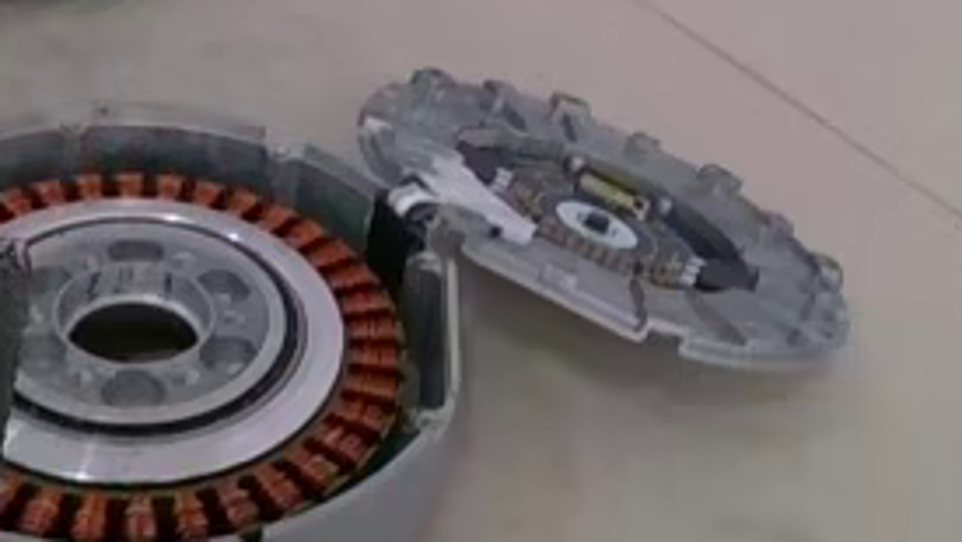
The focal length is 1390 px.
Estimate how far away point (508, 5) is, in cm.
33.3
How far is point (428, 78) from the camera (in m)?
0.261
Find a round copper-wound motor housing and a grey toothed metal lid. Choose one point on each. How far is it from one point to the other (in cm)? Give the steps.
Round copper-wound motor housing: at (222, 480), depth: about 16.8 cm
Grey toothed metal lid: at (648, 243), depth: about 23.1 cm
Difference across the image: about 6.9 cm
Depth difference = 23.1 - 16.8 = 6.3 cm
Distance = sqrt(difference across the image^2 + depth difference^2) = sqrt(6.9^2 + 6.3^2) = 9.3 cm
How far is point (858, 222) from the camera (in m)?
0.273
